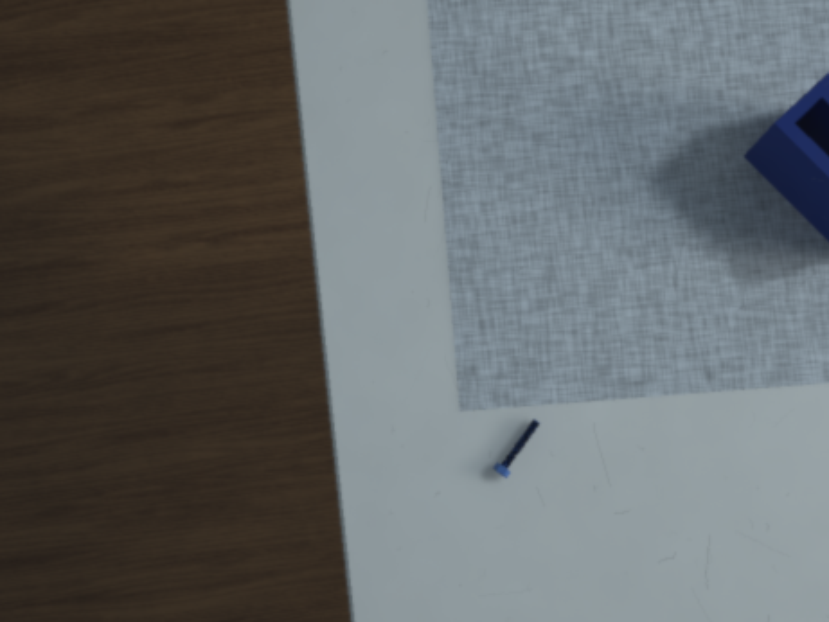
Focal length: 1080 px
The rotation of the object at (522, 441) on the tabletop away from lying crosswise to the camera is 53 degrees.
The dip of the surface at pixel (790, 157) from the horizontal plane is 90 degrees.
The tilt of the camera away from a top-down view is 10 degrees.
